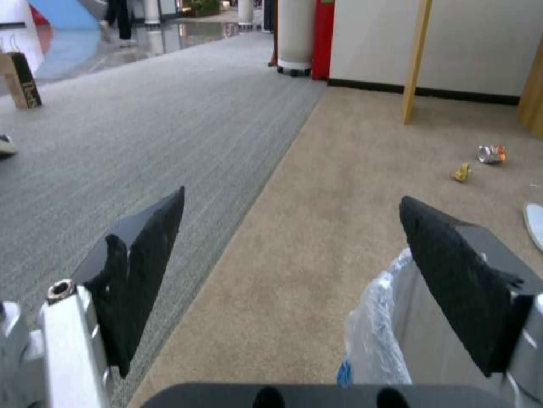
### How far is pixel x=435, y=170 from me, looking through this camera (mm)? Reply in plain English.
Somewhere near 1158 mm.

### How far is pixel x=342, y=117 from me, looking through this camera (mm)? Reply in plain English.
Somewhere near 1652 mm.

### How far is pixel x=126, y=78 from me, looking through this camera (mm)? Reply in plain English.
Somewhere near 2426 mm.

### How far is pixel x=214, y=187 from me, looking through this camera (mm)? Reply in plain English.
Somewhere near 1057 mm.

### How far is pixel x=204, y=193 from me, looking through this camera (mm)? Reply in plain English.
Somewhere near 1022 mm.

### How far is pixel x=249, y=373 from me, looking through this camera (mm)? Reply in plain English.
Somewhere near 525 mm.

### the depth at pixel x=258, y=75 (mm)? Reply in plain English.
Approximately 2498 mm.

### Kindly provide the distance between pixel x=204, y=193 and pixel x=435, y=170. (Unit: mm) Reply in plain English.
Close to 955 mm.

